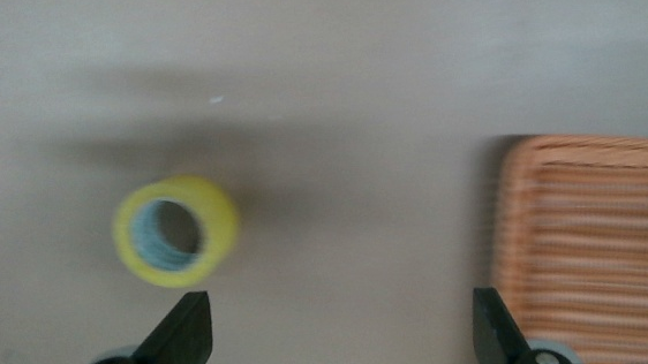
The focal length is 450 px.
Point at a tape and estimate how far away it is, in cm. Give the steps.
Position in the image: (170, 257)
Edges: (132, 271), (217, 186)
Apparent size = √((217 − 132)² + (271 − 186)²) = 120 px
Actual size ≈ 11.7 cm
Depth = focal length × actual size ÷ apparent size = 450 × 11.7 ÷ 120 = 43.9 cm
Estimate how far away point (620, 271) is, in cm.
46.6
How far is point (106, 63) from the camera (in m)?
0.463
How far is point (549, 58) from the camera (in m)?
0.447
